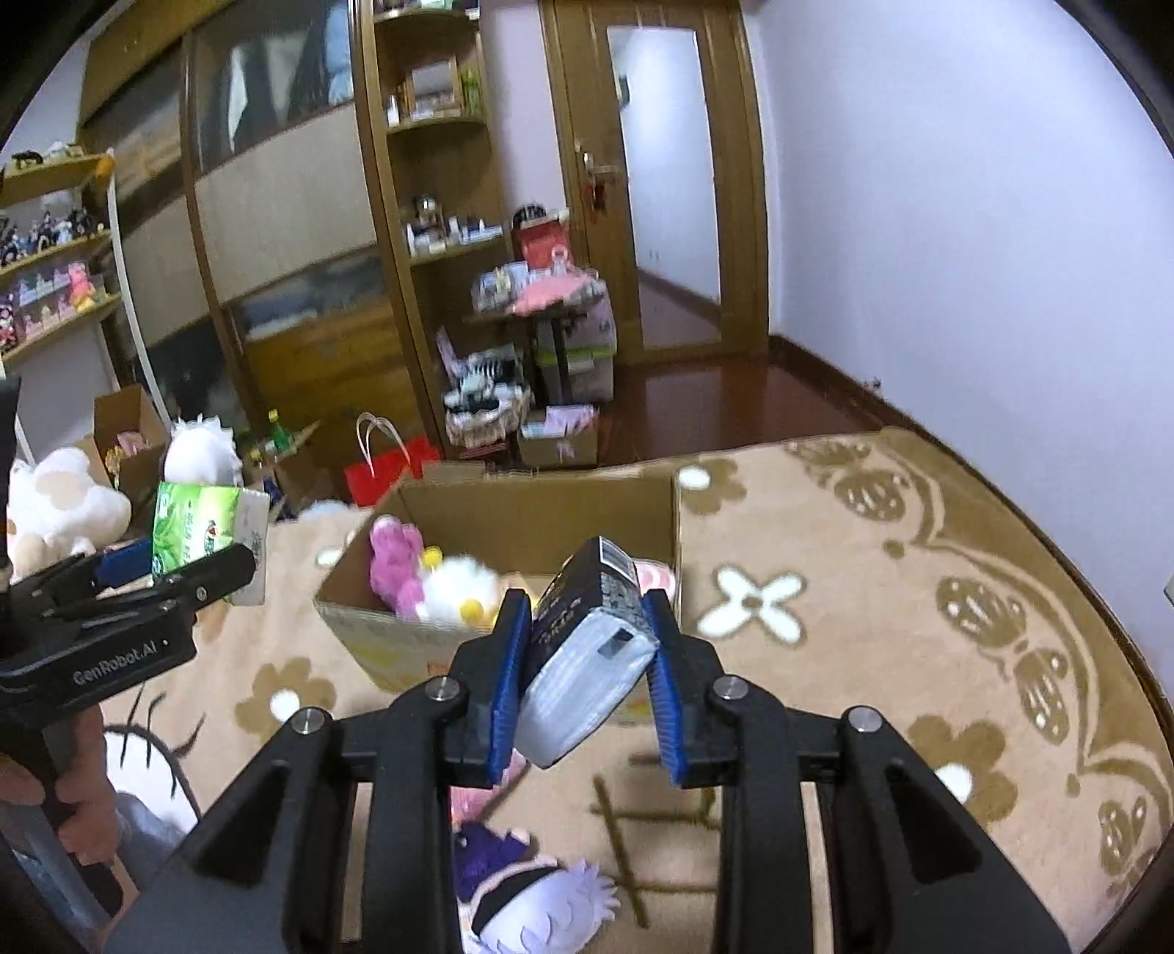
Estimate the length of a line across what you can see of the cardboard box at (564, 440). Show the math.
Physical size ≈ 24.0 cm
Endpoints: (517, 440), (598, 440)
Apparent size = 598 - 517 = 81 px
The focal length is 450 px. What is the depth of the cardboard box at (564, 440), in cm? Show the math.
Depth = focal length · physical size / apparent size = 450 · 24.0 / 81 = 133.3 cm
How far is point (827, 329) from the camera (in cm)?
163.1
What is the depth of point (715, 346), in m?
2.072
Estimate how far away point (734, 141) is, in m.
1.501
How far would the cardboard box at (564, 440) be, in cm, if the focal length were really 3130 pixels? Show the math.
Depth = focal length · physical size / apparent size = 3130 · 24.0 / 81 = 927.4 cm
